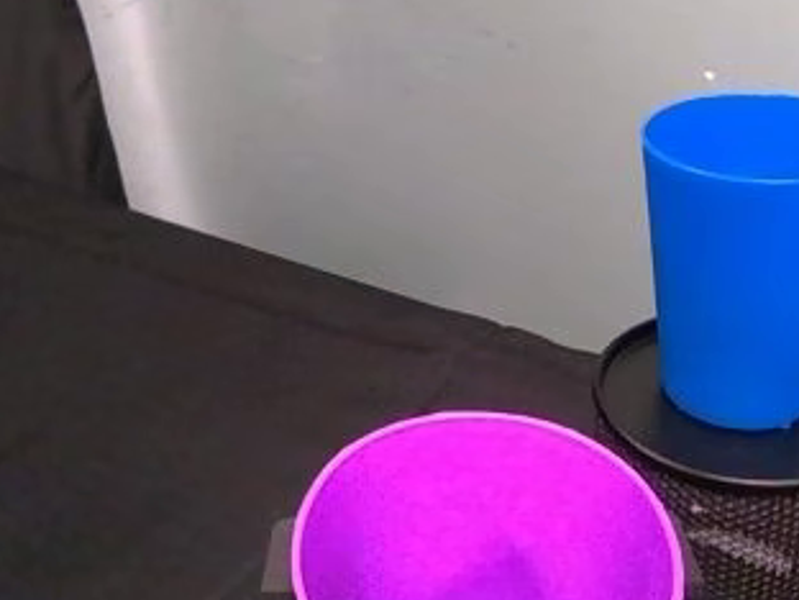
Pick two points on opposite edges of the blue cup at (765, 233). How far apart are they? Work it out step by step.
Real size ~ 9.5 cm
Opposite edges: (765, 96), (765, 429)
Size in the image = 429 - 96 = 333 px
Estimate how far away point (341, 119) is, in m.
0.913
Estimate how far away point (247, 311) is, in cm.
53.6
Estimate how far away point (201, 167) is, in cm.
105.7
